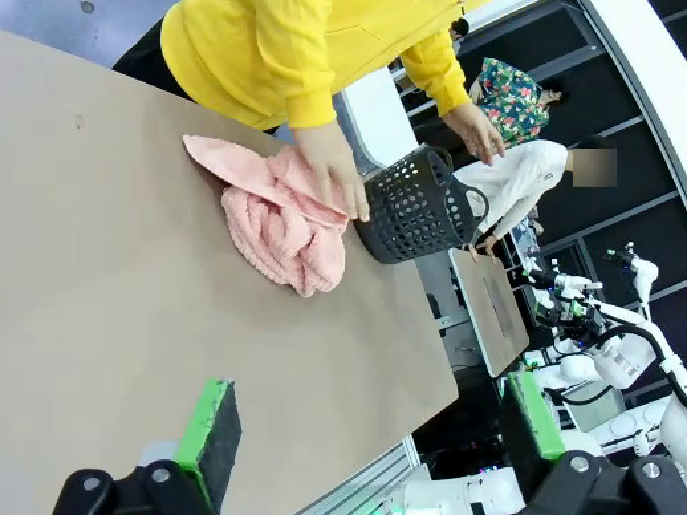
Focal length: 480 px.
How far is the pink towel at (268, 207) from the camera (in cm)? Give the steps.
Actual span ≈ 14.1 cm
Opposite edges: (229, 227), (314, 184)
Span in pixels = sqrt((314 - 229)^2 + (227 - 184)^2) = 95 px
Depth = focal length * actual span / span in pixels = 480 * 14.1 / 95 = 71.2 cm
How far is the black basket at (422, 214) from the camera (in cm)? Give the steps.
Actual span ≈ 20.6 cm
Opposite edges: (390, 166), (444, 250)
Span in pixels = sqrt((444 - 390)^2 + (250 - 166)^2) = 100 px
Depth = focal length * actual span / span in pixels = 480 * 20.6 / 100 = 98.9 cm
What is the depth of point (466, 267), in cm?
217.9
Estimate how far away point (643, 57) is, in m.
3.99
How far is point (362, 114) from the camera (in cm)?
136.9
